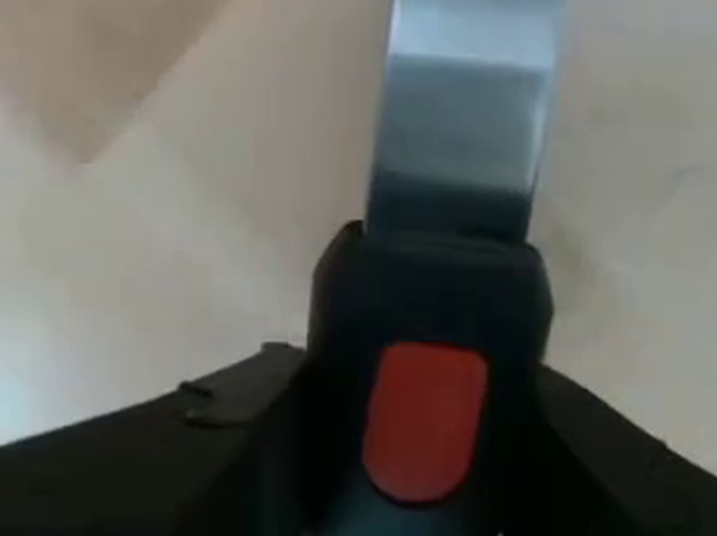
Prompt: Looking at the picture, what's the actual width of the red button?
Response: 0.5 inches

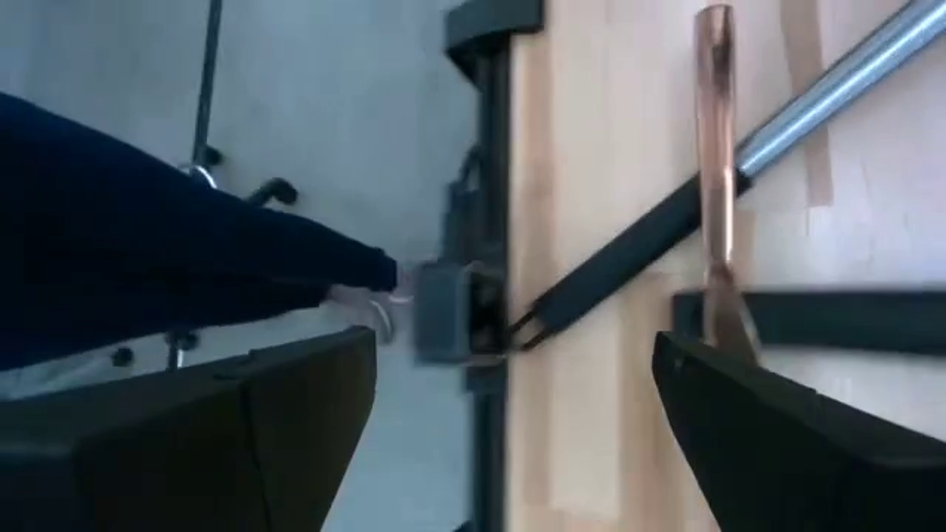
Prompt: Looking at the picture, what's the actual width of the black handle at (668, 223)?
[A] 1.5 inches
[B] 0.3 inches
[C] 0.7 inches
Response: C

